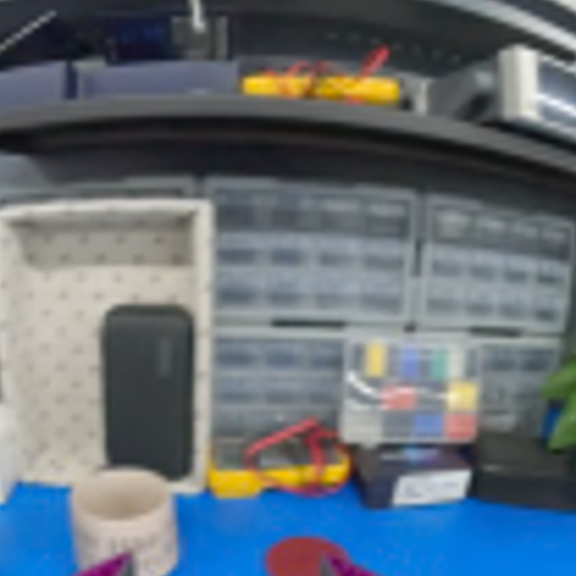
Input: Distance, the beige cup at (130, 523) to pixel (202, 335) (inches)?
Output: Roughly 8.8 inches
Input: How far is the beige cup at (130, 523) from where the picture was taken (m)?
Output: Roughly 0.356 metres
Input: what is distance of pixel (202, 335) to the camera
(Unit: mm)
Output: Roughly 521 millimetres
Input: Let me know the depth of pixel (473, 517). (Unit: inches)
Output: Roughly 20.7 inches
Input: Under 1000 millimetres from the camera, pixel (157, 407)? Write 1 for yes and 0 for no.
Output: 1
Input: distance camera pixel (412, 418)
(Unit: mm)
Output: Roughly 604 millimetres
